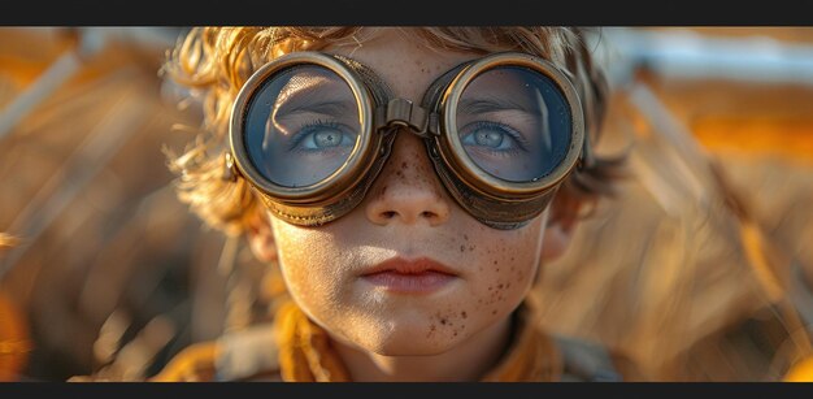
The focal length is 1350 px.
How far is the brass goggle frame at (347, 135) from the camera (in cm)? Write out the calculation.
Opposite edges: (229, 140), (585, 140)
Actual size ~ 12.9 cm
Apparent size = 585 - 229 = 356 px
Distance = focal length * actual size / apparent size = 1350 * 12.9 / 356 = 48.9 cm
